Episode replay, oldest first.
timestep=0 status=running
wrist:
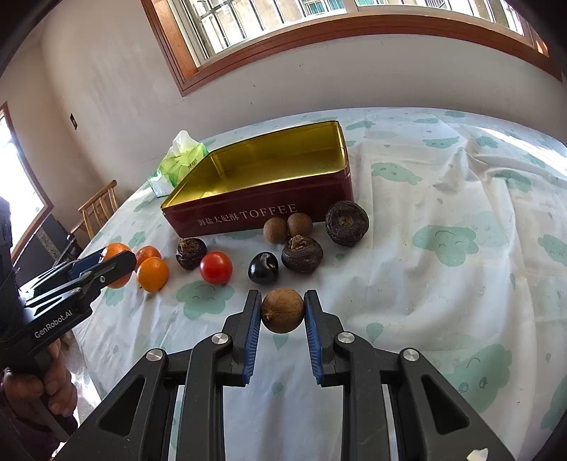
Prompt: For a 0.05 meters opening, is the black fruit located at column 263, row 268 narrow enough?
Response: Yes.

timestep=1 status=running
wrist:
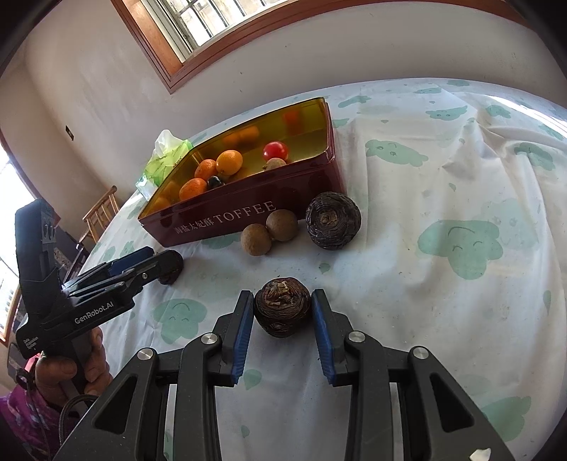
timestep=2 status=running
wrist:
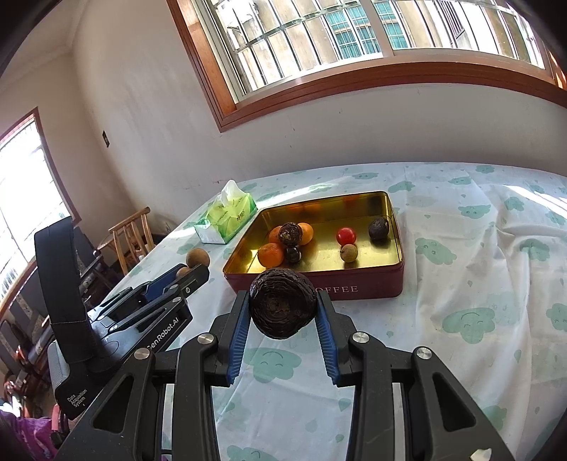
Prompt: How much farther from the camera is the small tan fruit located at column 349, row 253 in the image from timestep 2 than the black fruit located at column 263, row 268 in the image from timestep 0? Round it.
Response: 0.12 meters.

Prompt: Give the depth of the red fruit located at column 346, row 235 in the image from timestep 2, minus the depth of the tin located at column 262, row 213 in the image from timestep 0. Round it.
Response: 0.09 meters.

